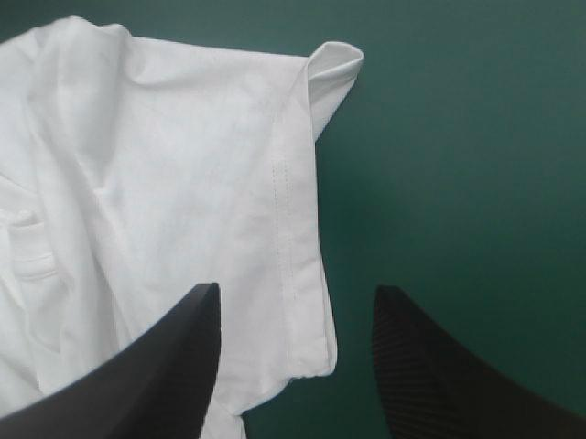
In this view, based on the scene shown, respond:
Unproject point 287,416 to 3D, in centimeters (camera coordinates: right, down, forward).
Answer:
(-0.3, 11.9, 24.8)

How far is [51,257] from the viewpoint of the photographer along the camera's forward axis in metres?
0.23

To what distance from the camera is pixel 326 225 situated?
0.24 metres

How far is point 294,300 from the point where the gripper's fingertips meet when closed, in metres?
0.12

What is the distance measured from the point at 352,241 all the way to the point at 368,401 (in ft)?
0.29

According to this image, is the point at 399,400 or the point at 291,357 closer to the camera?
the point at 399,400

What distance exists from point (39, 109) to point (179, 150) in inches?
2.61

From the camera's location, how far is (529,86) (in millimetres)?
223

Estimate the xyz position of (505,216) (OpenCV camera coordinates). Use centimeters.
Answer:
(10.8, 0.9, 22.9)

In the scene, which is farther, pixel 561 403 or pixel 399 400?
pixel 561 403

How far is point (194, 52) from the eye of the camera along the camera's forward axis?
234mm

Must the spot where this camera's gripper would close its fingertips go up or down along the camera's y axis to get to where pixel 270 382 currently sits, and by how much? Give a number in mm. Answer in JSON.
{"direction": "down", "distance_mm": 67}

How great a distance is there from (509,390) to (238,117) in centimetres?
18.8

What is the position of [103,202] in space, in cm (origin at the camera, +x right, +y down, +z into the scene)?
(-9.8, 0.2, 23.7)

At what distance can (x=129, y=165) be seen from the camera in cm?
24.1

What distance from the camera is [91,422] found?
0.06 m

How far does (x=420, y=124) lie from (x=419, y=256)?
0.221 ft

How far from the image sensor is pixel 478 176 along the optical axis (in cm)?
22.9

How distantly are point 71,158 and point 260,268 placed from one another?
4.30 inches

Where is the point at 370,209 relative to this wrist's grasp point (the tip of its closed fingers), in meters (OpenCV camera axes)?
(0.039, -0.026, 0.112)

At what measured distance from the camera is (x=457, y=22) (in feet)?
0.73

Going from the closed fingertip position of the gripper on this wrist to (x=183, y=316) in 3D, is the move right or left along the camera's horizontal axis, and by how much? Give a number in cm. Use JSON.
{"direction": "left", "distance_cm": 2.5}

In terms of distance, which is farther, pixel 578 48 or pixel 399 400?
pixel 578 48

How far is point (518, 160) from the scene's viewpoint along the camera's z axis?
0.743 feet

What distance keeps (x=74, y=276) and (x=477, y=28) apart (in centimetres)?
23.5
